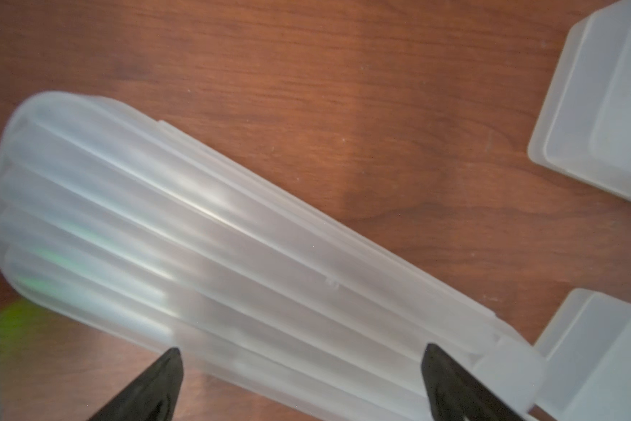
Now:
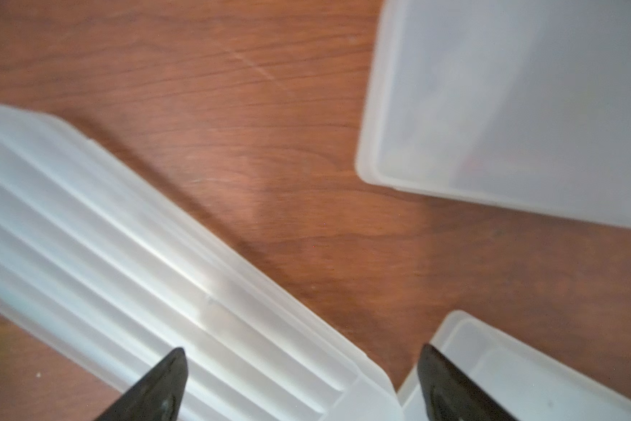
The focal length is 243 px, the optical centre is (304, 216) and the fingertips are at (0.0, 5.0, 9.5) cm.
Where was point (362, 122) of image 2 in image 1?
[539, 113]
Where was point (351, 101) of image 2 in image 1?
[534, 94]
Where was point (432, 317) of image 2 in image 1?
[558, 292]
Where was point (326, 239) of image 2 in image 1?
[492, 210]
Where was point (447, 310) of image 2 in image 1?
[571, 287]
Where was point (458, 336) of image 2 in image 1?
[587, 311]
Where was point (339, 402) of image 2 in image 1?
[480, 364]
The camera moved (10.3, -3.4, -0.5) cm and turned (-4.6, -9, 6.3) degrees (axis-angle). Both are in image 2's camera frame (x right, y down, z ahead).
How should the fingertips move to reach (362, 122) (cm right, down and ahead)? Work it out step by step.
Match in image 1: (539, 113)
Lens distortion: small
Corrected for the turn = (539, 113) rotated by (4.6, 9, -6.3) degrees = (624, 31)
Disparity in x = 624 - 362 = 262 px
Pixels from centre = 624 - 304 = 320 px
Depth = (focal length * move right - pixels from centre * move ahead) / disparity = (243 * 10.3 - 320 * (-0.5)) / 262 = (2502.9 - (-160)) / 262 = 2662.9 / 262 = 10.2 cm
Right of the camera ≈ 2.4 cm
Down from the camera ≈ -3.7 cm
From the fingertips = (right, down, depth) - fingertips = (2.4, -3.7, 10.2) - (0.0, 5.0, 9.5) = (2.4, -8.7, 0.7) cm
Would closing now pinch that exact spot? no
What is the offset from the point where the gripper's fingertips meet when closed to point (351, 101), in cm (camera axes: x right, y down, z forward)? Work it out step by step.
Match in image 1: (534, 94)
Lens distortion: small
Corrected for the turn = (534, 94) rotated by (4.6, 9, -6.3) degrees = (616, 8)
Disparity in x = 616 - 351 = 265 px
Pixels from centre = 616 - 304 = 312 px
Depth = (focal length * move right - pixels from centre * move ahead) / disparity = (243 * 10.3 - 312 * (-0.5)) / 265 = (2502.9 - (-156)) / 265 = 2658.9 / 265 = 10.0 cm
Right of the camera ≈ 1.9 cm
Down from the camera ≈ -4.4 cm
From the fingertips = (right, down, depth) - fingertips = (1.9, -4.4, 10.0) - (0.0, 5.0, 9.5) = (1.9, -9.4, 0.5) cm
Would closing now pinch that exact spot? no
